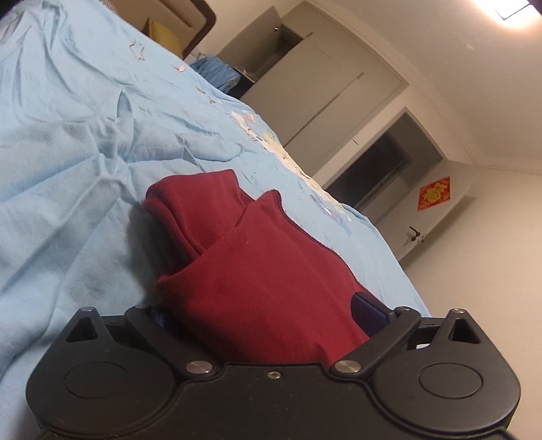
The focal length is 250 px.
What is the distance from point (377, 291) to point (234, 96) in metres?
3.068

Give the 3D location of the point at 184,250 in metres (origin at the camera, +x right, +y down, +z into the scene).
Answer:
(-0.049, 0.009, 0.130)

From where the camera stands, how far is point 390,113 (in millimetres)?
2652

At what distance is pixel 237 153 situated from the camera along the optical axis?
0.465 metres

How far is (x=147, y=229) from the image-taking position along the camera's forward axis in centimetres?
13.3

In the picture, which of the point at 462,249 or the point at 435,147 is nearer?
the point at 462,249

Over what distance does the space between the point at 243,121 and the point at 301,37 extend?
7.686 feet

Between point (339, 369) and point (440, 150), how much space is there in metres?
3.539

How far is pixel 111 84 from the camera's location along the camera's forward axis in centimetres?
20.8

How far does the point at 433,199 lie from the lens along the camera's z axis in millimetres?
2377

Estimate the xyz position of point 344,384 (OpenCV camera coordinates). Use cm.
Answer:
(1.7, 3.8, 5.4)

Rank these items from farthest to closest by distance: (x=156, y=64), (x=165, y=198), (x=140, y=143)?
(x=156, y=64), (x=140, y=143), (x=165, y=198)

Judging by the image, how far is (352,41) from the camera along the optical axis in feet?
8.023

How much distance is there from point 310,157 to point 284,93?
2.842 ft

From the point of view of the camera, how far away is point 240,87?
282.7cm

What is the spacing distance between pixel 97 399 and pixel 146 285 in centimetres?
7.6

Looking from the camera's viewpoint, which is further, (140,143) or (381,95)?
(381,95)

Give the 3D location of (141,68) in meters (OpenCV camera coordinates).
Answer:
(-0.307, -0.377, 0.425)

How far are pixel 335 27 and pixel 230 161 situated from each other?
3.370 m

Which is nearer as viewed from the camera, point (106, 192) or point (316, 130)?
point (106, 192)

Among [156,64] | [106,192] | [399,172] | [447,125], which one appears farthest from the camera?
[399,172]

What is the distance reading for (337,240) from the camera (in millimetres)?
649

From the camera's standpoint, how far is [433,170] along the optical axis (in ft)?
8.865
